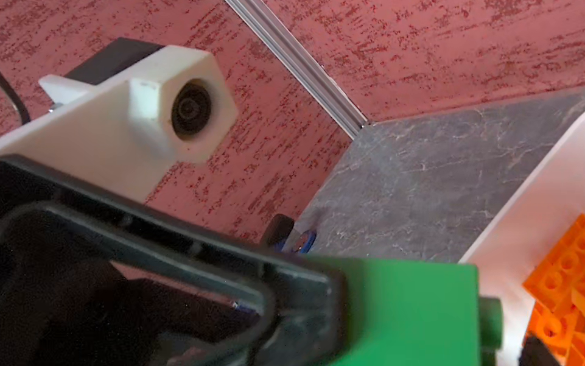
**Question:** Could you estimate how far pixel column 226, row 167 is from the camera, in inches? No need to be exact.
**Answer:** approximately 28 in

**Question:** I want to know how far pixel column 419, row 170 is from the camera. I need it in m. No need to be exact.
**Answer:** approximately 0.51 m

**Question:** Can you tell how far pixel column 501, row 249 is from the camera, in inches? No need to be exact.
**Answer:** approximately 10 in

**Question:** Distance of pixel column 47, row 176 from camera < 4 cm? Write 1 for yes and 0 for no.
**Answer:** 0

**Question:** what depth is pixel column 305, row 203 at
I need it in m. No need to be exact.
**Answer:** approximately 0.78 m

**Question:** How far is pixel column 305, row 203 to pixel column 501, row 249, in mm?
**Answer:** approximately 525 mm

